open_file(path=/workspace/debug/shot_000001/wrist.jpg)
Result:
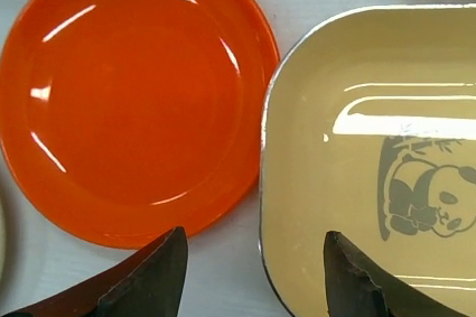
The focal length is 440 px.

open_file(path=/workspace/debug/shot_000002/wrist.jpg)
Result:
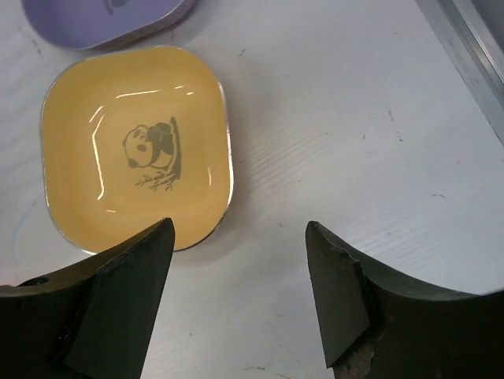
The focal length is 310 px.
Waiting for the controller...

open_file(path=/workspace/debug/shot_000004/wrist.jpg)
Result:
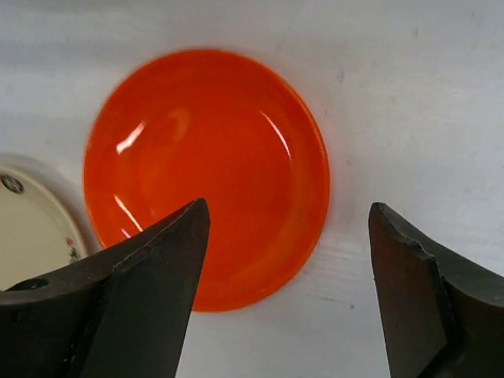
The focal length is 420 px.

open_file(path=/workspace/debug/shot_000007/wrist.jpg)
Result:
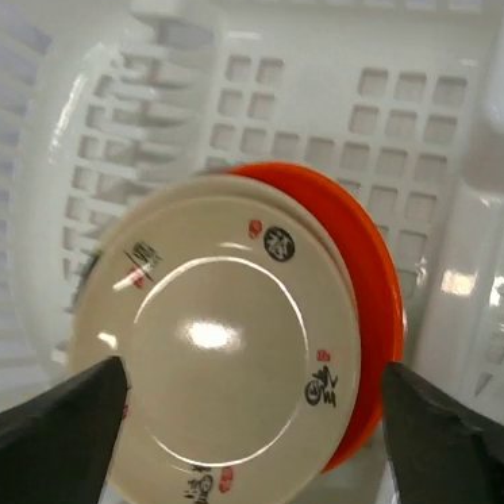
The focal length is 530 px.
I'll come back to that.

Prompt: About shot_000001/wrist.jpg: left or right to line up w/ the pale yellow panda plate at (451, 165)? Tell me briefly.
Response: Easy: right.

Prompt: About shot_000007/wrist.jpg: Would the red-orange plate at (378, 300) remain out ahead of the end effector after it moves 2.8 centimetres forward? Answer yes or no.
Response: Yes

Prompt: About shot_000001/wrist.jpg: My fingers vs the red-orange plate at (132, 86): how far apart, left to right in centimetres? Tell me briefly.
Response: I'd say 6.7 centimetres to the left.

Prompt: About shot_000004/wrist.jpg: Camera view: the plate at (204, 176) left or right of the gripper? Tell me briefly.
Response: It's left for the plate at (204, 176).

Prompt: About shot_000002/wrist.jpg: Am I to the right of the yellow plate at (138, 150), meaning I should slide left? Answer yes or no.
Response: Yes

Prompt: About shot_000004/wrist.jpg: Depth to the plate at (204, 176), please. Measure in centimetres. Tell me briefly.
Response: Estimated at 25.1 centimetres.

